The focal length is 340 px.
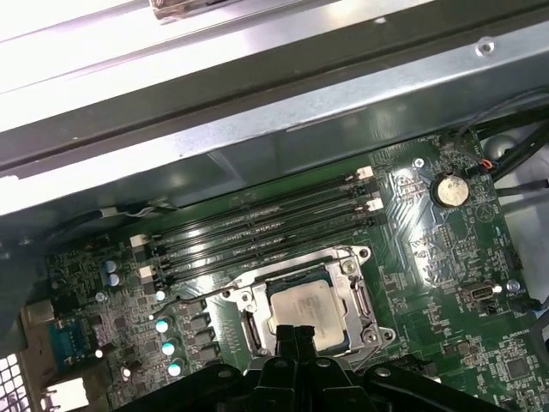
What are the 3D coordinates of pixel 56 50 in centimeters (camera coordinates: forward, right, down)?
(25.7, -16.5, -12.2)

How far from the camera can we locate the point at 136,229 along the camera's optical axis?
22.7 centimetres

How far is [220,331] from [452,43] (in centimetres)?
20.3

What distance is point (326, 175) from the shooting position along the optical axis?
22.4 cm

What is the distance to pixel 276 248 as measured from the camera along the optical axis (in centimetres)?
22.3

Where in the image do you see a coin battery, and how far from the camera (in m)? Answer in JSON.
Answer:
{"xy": [448, 190], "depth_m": 0.218}

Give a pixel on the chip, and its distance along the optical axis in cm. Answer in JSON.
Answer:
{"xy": [309, 310], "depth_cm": 21.5}

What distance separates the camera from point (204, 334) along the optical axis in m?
0.219

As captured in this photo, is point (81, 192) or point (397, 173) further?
point (397, 173)

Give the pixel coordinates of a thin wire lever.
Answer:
(198, 297)

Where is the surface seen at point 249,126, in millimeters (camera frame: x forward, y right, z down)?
(79, -5, -19)

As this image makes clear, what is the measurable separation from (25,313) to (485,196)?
11.74 inches

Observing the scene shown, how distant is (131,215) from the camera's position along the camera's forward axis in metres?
0.210

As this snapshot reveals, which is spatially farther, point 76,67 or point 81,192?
point 76,67

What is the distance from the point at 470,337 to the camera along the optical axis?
220mm

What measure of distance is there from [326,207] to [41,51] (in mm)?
245

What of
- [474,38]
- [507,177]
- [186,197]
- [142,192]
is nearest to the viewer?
[474,38]

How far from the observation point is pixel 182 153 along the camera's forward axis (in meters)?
0.079

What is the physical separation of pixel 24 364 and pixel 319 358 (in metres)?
0.178

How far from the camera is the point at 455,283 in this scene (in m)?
0.222
